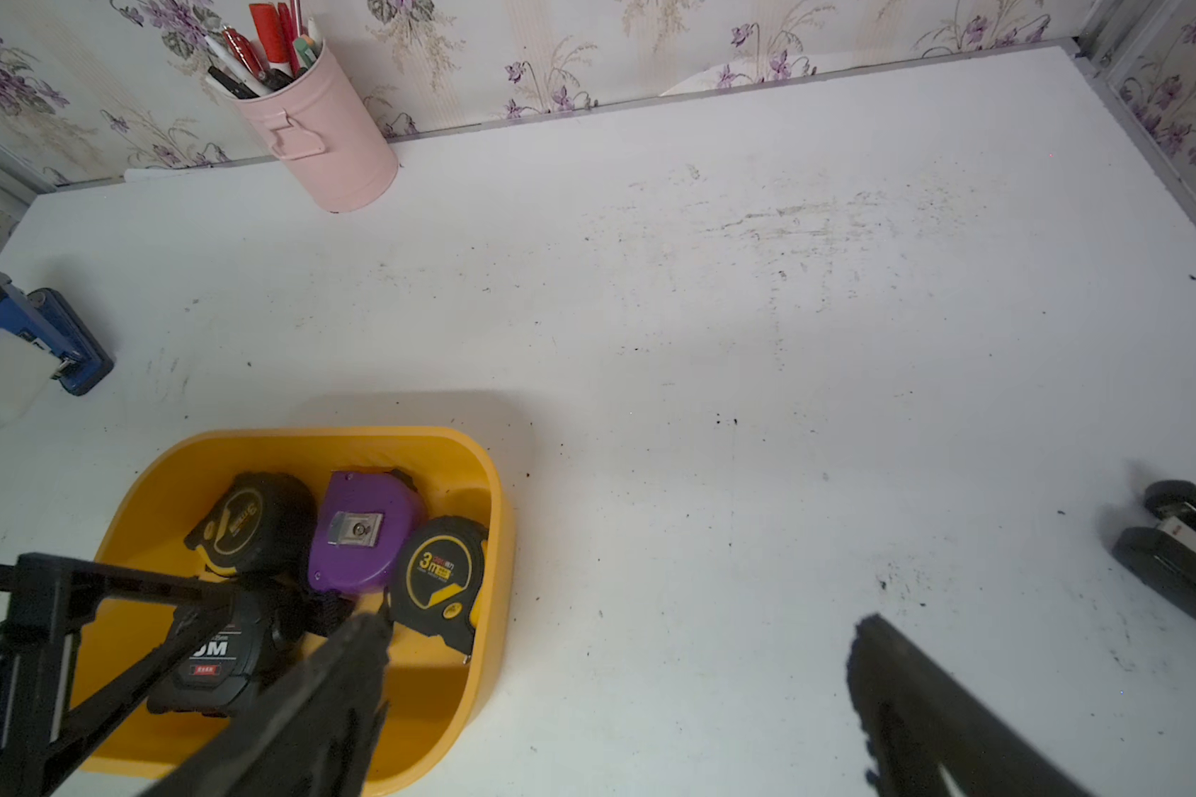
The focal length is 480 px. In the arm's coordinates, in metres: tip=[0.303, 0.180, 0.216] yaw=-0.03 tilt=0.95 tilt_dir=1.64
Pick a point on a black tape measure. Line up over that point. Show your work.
Black tape measure: pixel (440, 562)
Where the gripper would land: (658, 640)
Error right in the picture ≈ -0.123 m
Error up in the picture ≈ 0.036 m
Picture right, in the arm's axes = (cos(yaw), sin(yaw)) = (cos(-0.03), sin(-0.03)) = (1.000, -0.030)
Picture up, in the arm's axes = (-sin(yaw), cos(yaw)) = (0.030, 1.000)
Move = error right × picture right + error up × picture up = -0.123 × (1.000, -0.030) + 0.036 × (0.030, 1.000) = (-0.122, 0.040) m
New position = tip + move = (0.303, 0.180) + (-0.122, 0.040) = (0.181, 0.220) m
Length of the move = √((-0.122)² + 0.040²) = 0.128 m
Lined up already (within 0.02 m)? 0.128 ≥ 0.02, so no
